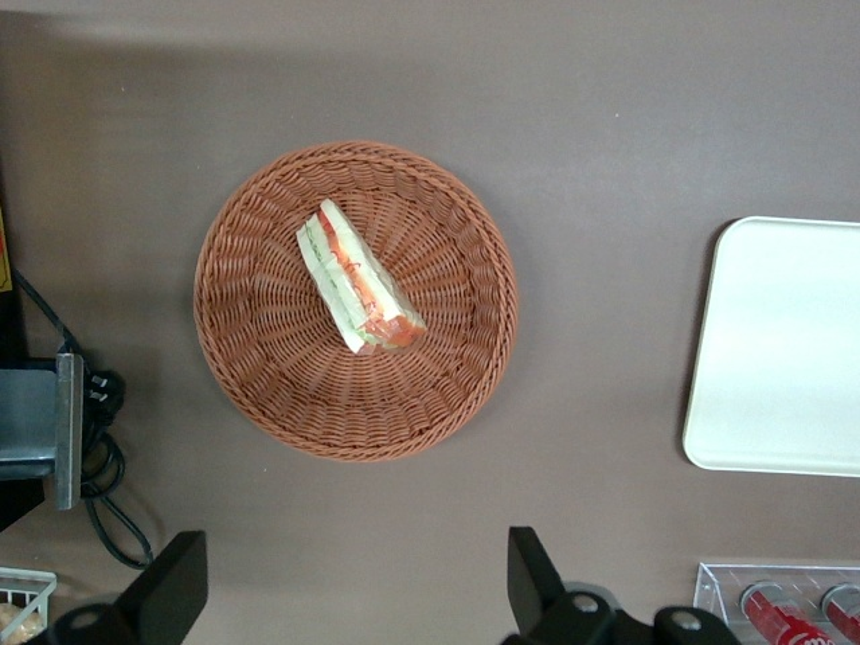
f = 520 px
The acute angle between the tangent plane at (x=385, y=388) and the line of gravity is 86°.
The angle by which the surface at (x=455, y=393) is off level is 60°.
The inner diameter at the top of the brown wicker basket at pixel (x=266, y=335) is 274 mm.
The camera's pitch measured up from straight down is 11°.
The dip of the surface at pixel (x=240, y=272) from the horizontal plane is 60°.
